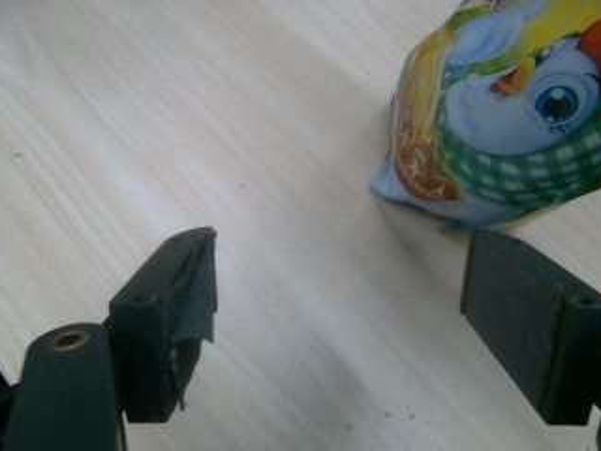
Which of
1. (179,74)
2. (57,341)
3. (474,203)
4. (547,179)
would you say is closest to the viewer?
(57,341)

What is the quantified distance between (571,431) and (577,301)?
112 mm

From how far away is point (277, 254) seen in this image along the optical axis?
159 millimetres

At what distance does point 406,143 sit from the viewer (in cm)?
15.9

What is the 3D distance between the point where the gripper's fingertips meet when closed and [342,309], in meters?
0.049

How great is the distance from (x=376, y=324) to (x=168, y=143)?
0.371ft

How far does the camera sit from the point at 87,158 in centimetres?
16.1

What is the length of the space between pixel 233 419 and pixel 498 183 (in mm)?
113

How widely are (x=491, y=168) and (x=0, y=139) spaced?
0.180 meters

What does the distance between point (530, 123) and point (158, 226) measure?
5.03 inches

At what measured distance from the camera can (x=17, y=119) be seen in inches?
6.43

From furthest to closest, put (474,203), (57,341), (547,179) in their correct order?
(474,203) → (547,179) → (57,341)

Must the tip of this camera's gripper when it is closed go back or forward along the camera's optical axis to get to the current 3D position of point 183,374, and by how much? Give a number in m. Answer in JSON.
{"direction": "back", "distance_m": 0.035}

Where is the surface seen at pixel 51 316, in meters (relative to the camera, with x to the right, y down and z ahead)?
(-0.080, 0.029, 0.131)

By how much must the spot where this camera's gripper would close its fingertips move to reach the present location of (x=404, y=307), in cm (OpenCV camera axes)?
(3.2, 2.6, 4.8)

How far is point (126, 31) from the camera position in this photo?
20.0cm

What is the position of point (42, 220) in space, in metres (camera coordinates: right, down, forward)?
(-0.092, -0.002, 0.146)

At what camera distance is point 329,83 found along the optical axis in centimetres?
21.4

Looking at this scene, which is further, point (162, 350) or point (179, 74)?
point (179, 74)

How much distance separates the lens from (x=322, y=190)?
17.9 cm

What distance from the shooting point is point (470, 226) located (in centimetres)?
16.3

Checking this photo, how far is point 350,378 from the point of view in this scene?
0.466 feet

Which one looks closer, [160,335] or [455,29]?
[160,335]

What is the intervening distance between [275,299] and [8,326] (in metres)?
0.085

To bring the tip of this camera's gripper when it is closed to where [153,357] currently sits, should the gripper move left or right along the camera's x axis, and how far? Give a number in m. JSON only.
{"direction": "left", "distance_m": 0.034}

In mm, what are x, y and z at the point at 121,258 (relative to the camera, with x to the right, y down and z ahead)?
(-64, 12, 145)

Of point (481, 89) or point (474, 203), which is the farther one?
point (474, 203)
